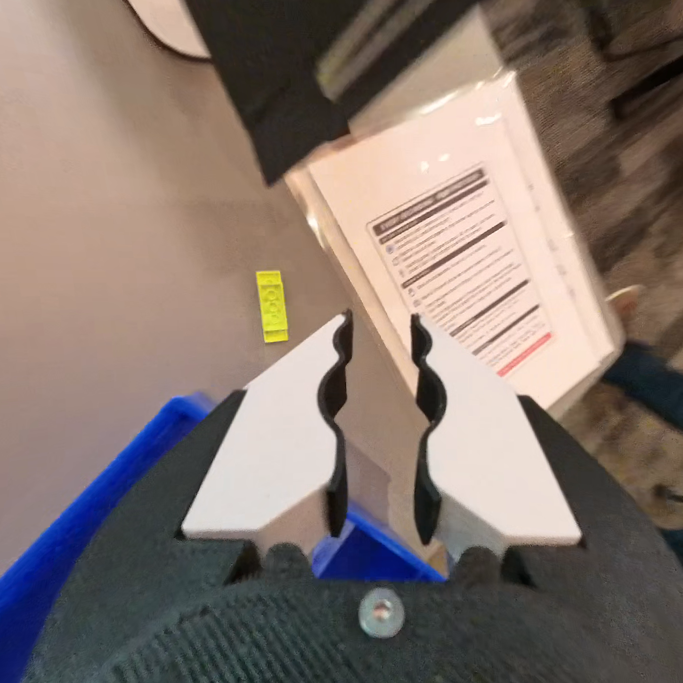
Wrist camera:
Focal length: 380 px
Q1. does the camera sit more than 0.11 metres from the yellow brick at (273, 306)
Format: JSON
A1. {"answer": true}

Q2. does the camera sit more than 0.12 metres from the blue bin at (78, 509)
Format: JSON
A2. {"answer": true}

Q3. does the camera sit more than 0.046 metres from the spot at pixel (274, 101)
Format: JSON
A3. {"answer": true}

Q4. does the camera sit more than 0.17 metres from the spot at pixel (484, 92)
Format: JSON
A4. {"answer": true}

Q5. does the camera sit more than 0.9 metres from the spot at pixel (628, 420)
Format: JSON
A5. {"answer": true}

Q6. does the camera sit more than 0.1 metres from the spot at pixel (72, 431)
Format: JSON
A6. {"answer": true}

